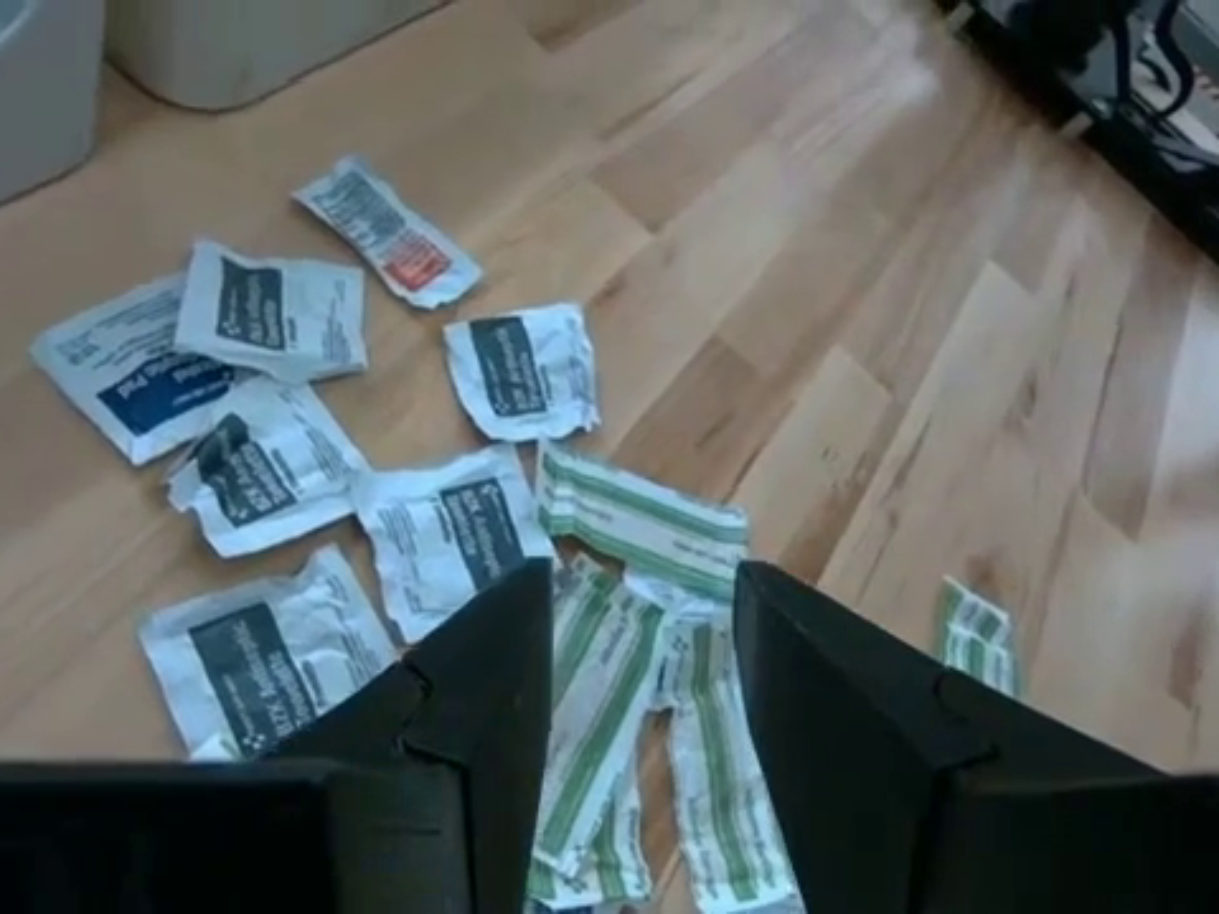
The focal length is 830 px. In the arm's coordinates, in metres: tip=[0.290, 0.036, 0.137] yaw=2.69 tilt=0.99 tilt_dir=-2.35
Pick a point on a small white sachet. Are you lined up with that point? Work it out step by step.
Small white sachet: pixel (521, 354)
Spot straight below the gripper: (382, 785)
Error right in the picture ≈ 0.027 m
Error up in the picture ≈ 0.142 m
Picture right, in the arm's axes = (cos(yaw), sin(yaw)) = (cos(2.69), sin(2.69)) = (-0.900, 0.436)
Picture up, in the arm's axes = (-sin(yaw), cos(yaw)) = (-0.436, -0.900)
Move = error right × picture right + error up × picture up = 0.027 × (-0.900, 0.436) + 0.142 × (-0.436, -0.900) = (-0.086, -0.116) m
Target = tip + move = (0.290, 0.036) + (-0.086, -0.116) = (0.204, -0.080) m
Length of the move = √((-0.086)² + (-0.116)²) = 0.144 m
Lined up (within 0.02 m)? 0.144 ≥ 0.02, so no
